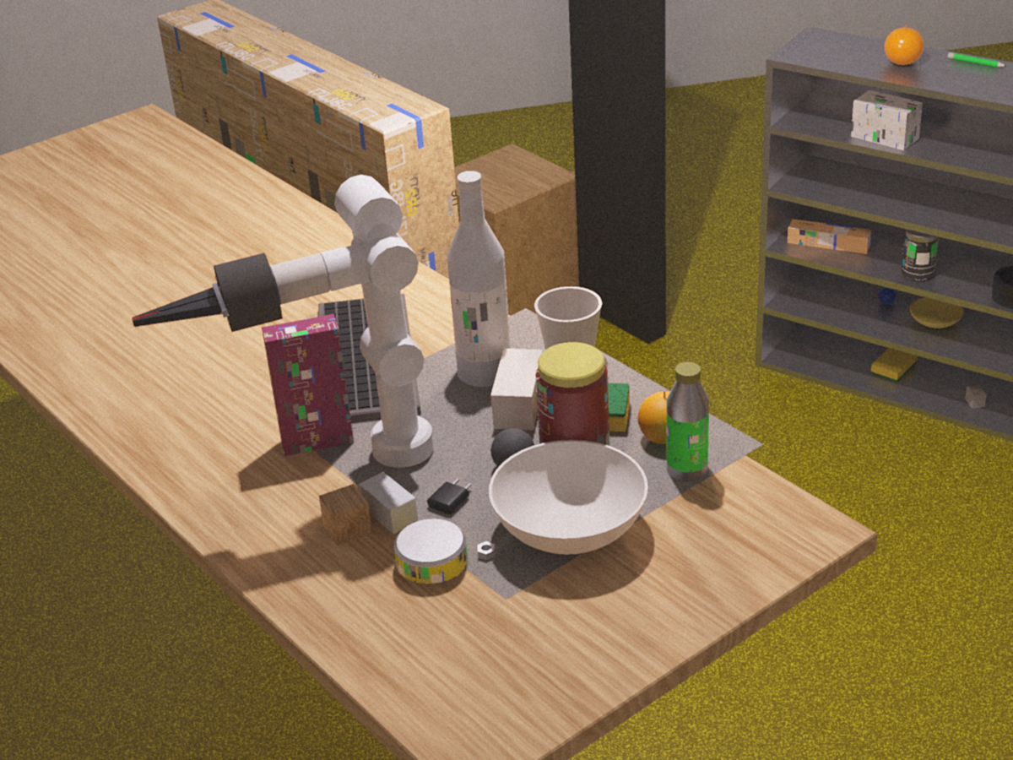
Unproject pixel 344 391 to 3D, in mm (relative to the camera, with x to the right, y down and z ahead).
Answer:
(-207, 15, 2007)

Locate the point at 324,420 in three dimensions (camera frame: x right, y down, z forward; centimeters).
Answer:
(-23.5, 5.3, 202.3)

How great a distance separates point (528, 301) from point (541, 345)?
1664mm

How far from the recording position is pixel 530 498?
1.911 metres

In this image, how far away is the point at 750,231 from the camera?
423.6 cm

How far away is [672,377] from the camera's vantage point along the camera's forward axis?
12.069ft

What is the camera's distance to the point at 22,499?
3431mm

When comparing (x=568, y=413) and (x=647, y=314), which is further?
(x=647, y=314)

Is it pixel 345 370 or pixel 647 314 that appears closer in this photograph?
pixel 345 370

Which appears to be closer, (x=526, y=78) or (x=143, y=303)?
(x=143, y=303)

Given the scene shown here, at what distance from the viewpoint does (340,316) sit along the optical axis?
7.508 feet

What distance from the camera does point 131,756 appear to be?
278.5 cm

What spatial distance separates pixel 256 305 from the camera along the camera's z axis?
1762 mm

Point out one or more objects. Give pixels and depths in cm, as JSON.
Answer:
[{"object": "box", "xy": [516, 390], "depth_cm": 203.5}, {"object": "cup", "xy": [568, 316], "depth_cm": 219.8}]

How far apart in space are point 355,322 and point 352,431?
27.5 cm

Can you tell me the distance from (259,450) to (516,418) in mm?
339

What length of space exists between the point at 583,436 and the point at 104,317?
0.839 metres

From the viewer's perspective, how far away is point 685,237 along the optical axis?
422.9 centimetres
